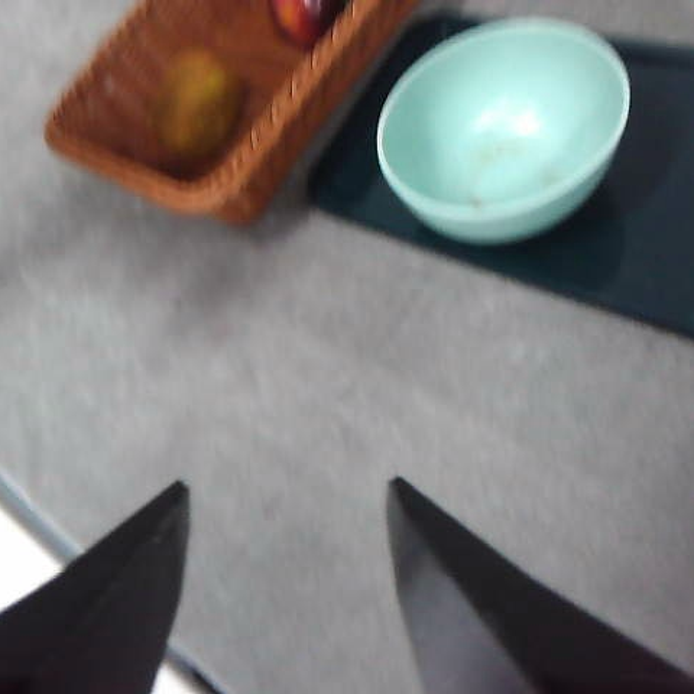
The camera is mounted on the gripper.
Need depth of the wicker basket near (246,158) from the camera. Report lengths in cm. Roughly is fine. Roughly 38 centimeters from the viewpoint.
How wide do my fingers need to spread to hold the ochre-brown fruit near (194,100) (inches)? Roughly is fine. About 2 inches across.
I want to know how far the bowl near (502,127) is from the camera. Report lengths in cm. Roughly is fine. It's 39 centimeters away.
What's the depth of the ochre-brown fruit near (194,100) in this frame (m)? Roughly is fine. Its depth is about 0.43 meters.
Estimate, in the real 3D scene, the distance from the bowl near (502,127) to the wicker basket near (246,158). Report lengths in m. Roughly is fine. My estimate is 0.15 meters.
